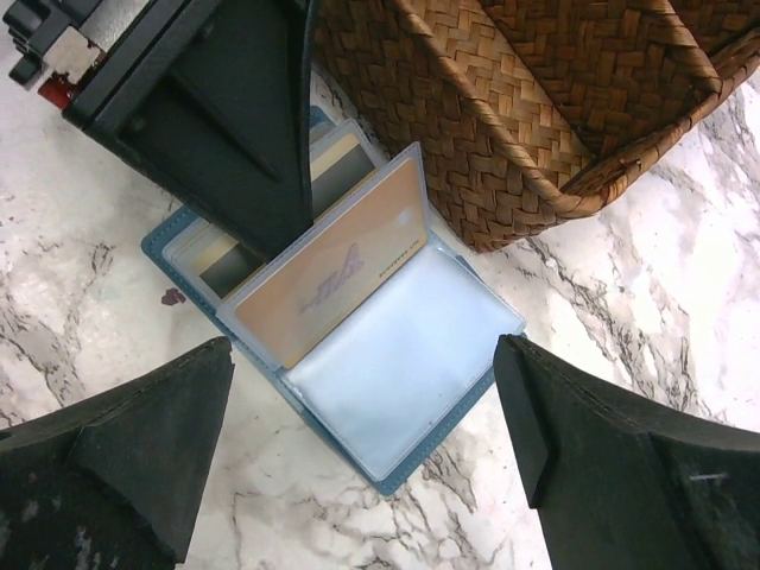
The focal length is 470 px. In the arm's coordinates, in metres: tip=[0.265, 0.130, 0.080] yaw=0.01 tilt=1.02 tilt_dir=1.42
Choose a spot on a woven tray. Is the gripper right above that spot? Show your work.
Woven tray: at (539, 109)
Going straight down, the gripper lands at: (337, 350)
Offset right in the image ≈ 0.110 m
Offset up in the image ≈ 0.128 m
Image right, in the arm's axes = (cos(yaw), sin(yaw)) = (cos(0.01), sin(0.01)) = (1.000, 0.010)
Image up, in the arm's axes = (-sin(yaw), cos(yaw)) = (-0.010, 1.000)
Move = offset right × image right + offset up × image up = 0.110 × (1.000, 0.010) + 0.128 × (-0.010, 1.000) = (0.109, 0.129) m
Target = tip + move = (0.265, 0.130) + (0.109, 0.129) = (0.374, 0.259) m
Distance to move = √(0.109² + 0.129²) = 0.169 m
Lined up (within 0.02 m)? 0.169 ≥ 0.02, so no
